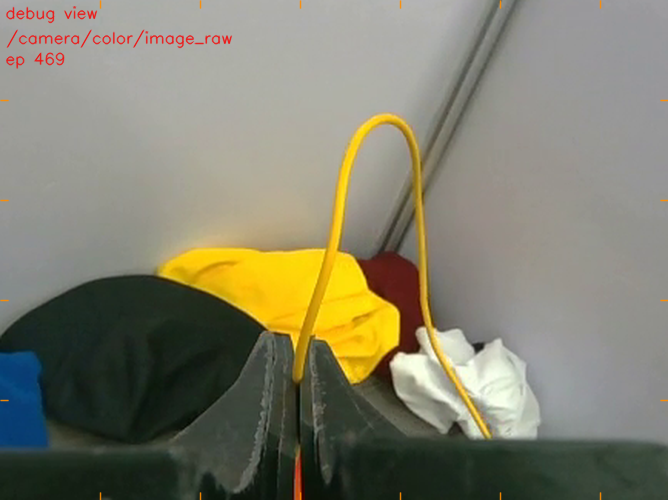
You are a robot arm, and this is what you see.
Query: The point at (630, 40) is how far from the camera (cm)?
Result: 65.3 cm
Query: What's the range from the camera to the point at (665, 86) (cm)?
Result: 63.1 cm
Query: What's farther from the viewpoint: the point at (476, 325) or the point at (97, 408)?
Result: the point at (476, 325)
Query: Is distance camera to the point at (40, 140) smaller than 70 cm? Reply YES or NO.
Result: YES
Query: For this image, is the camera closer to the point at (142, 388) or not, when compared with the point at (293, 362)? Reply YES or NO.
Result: NO
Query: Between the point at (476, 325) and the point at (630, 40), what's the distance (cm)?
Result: 41.2 cm
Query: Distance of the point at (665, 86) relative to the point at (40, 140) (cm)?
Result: 61.7 cm
